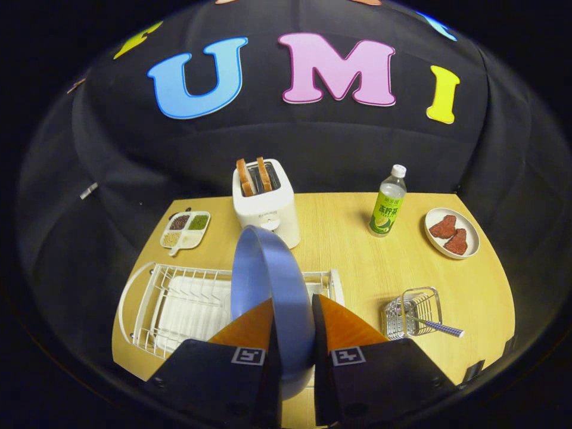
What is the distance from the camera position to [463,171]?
63.4 cm

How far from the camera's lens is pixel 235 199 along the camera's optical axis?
0.377 m

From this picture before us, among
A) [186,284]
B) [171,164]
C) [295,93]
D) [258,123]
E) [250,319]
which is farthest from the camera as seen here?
[171,164]

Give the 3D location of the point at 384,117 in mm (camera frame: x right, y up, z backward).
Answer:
(307, 369, -500)

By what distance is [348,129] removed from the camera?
540 mm

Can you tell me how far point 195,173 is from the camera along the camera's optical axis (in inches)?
25.13

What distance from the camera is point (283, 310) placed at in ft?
0.304

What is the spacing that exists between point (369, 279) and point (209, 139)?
629 millimetres

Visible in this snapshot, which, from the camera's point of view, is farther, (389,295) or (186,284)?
(186,284)

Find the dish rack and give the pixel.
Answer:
(154, 298)

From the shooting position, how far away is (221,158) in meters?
0.600

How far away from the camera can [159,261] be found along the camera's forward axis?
45.5cm

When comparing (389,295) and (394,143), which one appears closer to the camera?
(389,295)

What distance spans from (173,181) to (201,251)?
1.259ft

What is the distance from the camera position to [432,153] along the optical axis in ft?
1.912

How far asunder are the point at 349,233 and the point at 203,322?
0.417m

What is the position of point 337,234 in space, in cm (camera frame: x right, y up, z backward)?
(12.9, -5.7, -47.4)

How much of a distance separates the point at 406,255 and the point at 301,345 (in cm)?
43.0
